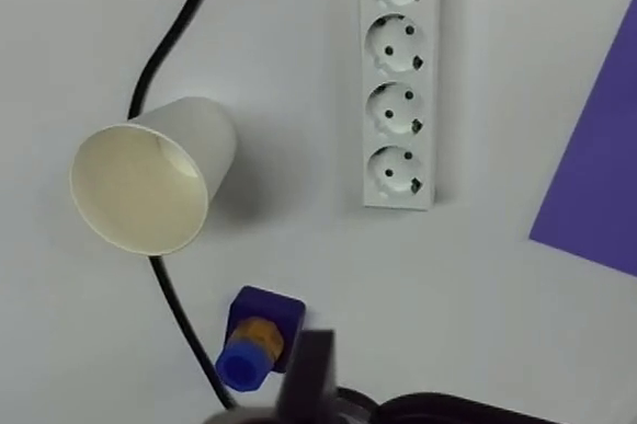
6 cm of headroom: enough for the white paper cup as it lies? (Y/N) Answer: N
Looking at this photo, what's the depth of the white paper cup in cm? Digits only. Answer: 52
